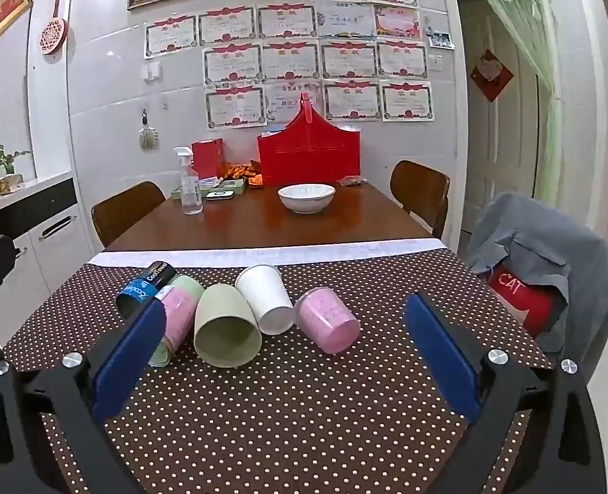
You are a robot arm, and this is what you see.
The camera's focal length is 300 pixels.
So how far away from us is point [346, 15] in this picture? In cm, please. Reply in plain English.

In camera coordinates, point [346, 15] has a depth of 105.0 cm.

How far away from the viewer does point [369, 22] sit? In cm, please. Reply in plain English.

Relative to the camera, point [369, 22] sits at a depth of 106.8 cm.

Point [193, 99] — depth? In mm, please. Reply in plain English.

Point [193, 99] has a depth from the camera of 1178 mm.

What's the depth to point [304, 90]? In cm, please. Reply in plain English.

The distance from the camera to point [304, 90] is 120.0 cm.

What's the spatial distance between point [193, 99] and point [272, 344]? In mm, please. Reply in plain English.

The estimated distance from point [272, 344] to point [193, 99] is 1226 mm.

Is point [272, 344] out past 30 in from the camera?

No

